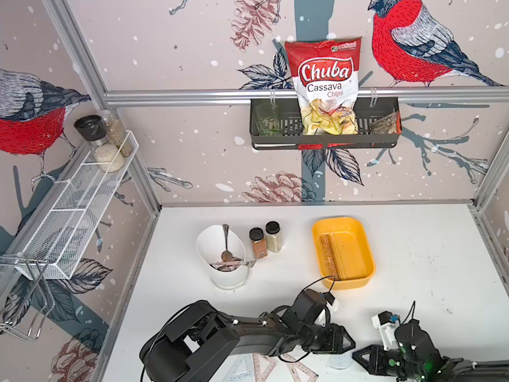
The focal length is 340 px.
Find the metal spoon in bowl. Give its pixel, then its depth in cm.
(227, 256), 103.0 cm
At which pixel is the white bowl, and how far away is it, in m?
(210, 240), 0.916 m
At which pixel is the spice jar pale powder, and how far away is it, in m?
(274, 237), 1.038 m
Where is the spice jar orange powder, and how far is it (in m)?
(260, 245), 1.040 m
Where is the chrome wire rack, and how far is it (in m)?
(0, 293), 0.597 m
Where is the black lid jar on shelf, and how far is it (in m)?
(93, 128), 0.786 m
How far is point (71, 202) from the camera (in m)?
0.794
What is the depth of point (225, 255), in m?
1.030
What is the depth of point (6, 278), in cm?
61.6
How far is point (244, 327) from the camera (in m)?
0.562
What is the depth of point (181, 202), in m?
1.262
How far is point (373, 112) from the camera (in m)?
0.944
